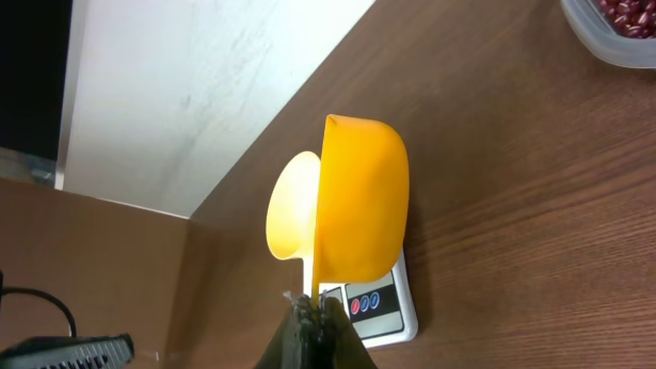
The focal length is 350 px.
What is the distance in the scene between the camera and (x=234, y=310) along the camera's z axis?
24.67 inches

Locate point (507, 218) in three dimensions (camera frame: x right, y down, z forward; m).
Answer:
(0.137, 0.026, 0.266)

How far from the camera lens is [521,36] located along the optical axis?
0.30 metres

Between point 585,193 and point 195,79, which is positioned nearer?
point 585,193

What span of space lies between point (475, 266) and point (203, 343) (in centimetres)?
62.4

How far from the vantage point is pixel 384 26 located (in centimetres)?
49.3

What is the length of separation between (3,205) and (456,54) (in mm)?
1133

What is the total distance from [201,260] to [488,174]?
0.78m

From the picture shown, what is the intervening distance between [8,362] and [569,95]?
0.42 meters

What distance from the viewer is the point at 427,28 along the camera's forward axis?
41.5 centimetres

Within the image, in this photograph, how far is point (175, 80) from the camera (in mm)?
658

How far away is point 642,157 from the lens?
20.9 centimetres

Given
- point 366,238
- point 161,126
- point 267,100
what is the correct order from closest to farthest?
point 366,238 → point 267,100 → point 161,126

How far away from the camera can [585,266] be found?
0.22 meters

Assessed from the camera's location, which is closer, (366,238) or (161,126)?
(366,238)

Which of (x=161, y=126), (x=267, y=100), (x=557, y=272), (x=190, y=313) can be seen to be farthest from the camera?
(x=190, y=313)

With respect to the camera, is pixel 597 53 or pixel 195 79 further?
pixel 195 79

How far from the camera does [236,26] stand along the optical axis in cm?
56.7

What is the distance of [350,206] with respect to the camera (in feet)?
0.34

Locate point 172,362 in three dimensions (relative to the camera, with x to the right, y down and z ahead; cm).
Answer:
(-38.4, 43.7, 83.7)

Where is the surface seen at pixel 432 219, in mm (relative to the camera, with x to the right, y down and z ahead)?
(97, 32, 323)

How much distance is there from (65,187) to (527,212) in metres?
1.14

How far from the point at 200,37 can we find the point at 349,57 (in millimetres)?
257
